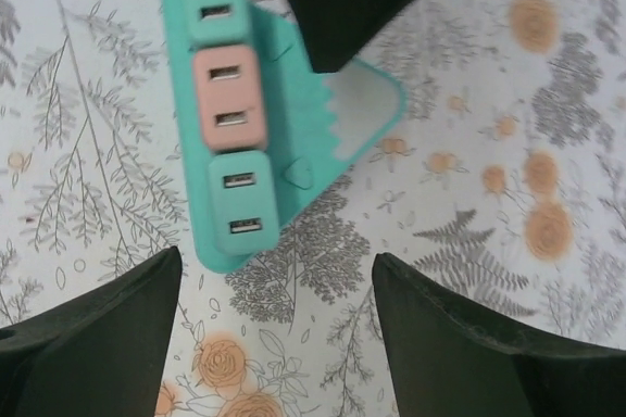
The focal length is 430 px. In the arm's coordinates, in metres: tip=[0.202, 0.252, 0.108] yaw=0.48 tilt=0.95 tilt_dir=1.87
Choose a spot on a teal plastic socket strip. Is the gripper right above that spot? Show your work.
Teal plastic socket strip: at (325, 119)
Spot straight below the gripper: (261, 256)
Gap right in the image ≈ 0.040 m
Gap up in the image ≈ 0.067 m
Image right, in the arm's axes = (cos(yaw), sin(yaw)) = (cos(0.48), sin(0.48)) = (0.887, 0.462)
Image up, in the arm's axes = (-sin(yaw), cos(yaw)) = (-0.462, 0.887)
Move = gap right * image right + gap up * image up = 0.040 * (0.887, 0.462) + 0.067 * (-0.462, 0.887) = (0.005, 0.078) m
New position = tip + move = (0.202, 0.252) + (0.005, 0.078) = (0.207, 0.330) m
Length of the move = sqrt(0.005^2 + 0.078^2) = 0.078 m
Lined up (within 0.02 m)? 0.078 >= 0.02, so no
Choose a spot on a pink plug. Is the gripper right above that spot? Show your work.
Pink plug: at (226, 71)
Spot straight below the gripper: (261, 256)
Gap right in the image ≈ -0.016 m
Gap up in the image ≈ 0.074 m
Image right, in the arm's axes = (cos(yaw), sin(yaw)) = (cos(0.48), sin(0.48)) = (0.887, 0.462)
Image up, in the arm's axes = (-sin(yaw), cos(yaw)) = (-0.462, 0.887)
Move = gap right * image right + gap up * image up = -0.016 * (0.887, 0.462) + 0.074 * (-0.462, 0.887) = (-0.048, 0.058) m
New position = tip + move = (0.202, 0.252) + (-0.048, 0.058) = (0.154, 0.310) m
Length of the move = sqrt((-0.048)^2 + 0.058^2) = 0.075 m
Lined up (within 0.02 m)? 0.075 >= 0.02, so no
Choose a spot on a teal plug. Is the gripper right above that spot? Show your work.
Teal plug: at (240, 177)
Spot straight below the gripper: (261, 256)
Gap right in the image ≈ -0.008 m
Gap up in the image ≈ 0.031 m
Image right, in the arm's axes = (cos(yaw), sin(yaw)) = (cos(0.48), sin(0.48)) = (0.887, 0.462)
Image up, in the arm's axes = (-sin(yaw), cos(yaw)) = (-0.462, 0.887)
Move = gap right * image right + gap up * image up = -0.008 * (0.887, 0.462) + 0.031 * (-0.462, 0.887) = (-0.021, 0.024) m
New position = tip + move = (0.202, 0.252) + (-0.021, 0.024) = (0.181, 0.276) m
Length of the move = sqrt((-0.021)^2 + 0.024^2) = 0.032 m
Lined up (within 0.02 m)? 0.032 >= 0.02, so no
